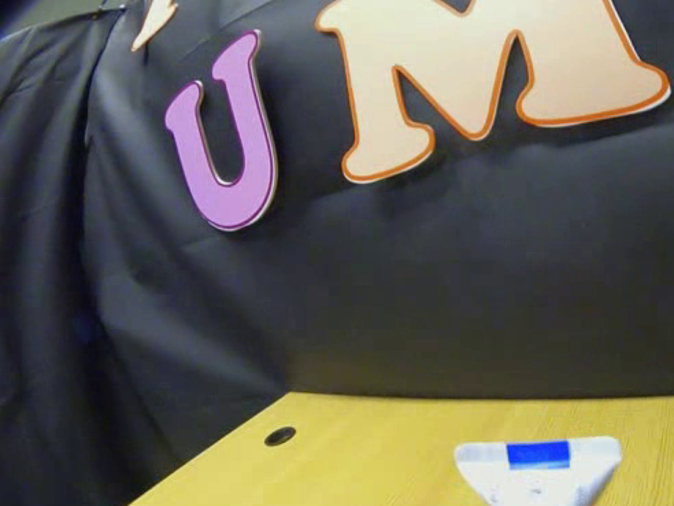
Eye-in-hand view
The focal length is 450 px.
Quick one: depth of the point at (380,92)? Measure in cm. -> 47.9
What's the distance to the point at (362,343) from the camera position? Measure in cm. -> 59.7
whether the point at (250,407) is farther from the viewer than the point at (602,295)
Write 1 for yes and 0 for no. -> 1
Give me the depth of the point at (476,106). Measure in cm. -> 41.6
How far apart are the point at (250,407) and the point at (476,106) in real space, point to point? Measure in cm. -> 71.0
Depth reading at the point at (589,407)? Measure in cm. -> 38.2
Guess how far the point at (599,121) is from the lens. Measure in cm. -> 34.3
